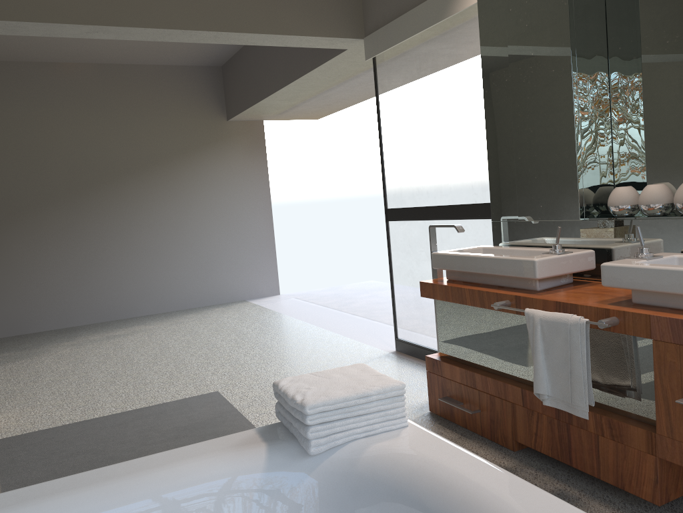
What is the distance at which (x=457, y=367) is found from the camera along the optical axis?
9.56 feet

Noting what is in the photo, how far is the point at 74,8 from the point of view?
3.43 m

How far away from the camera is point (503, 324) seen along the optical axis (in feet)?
8.68

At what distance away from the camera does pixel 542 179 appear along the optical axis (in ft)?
9.42

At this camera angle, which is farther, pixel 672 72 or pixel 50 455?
pixel 50 455

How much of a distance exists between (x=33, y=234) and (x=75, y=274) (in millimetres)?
637

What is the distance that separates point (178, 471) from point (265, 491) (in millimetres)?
235

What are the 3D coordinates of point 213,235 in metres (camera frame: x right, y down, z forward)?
(-1.63, -0.19, 7.52)

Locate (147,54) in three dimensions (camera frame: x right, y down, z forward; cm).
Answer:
(-219, -221, 666)

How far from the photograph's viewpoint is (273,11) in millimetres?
3963

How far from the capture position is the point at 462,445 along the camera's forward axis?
2717 mm

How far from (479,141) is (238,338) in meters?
2.97

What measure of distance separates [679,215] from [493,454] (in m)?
1.26

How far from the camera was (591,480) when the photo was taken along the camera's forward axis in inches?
90.5

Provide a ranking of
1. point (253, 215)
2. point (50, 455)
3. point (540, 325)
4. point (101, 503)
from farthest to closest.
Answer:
1. point (253, 215)
2. point (50, 455)
3. point (540, 325)
4. point (101, 503)

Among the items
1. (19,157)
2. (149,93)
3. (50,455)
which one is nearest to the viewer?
(50,455)

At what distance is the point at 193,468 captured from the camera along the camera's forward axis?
5.11 feet

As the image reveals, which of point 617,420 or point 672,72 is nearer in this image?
point 617,420

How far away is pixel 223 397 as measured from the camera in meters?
3.73

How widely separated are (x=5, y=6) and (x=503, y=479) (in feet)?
11.5

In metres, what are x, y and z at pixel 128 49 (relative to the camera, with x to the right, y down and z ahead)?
(-2.30, -2.18, 6.40)

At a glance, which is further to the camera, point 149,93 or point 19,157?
point 149,93

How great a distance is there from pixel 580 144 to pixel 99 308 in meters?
5.92
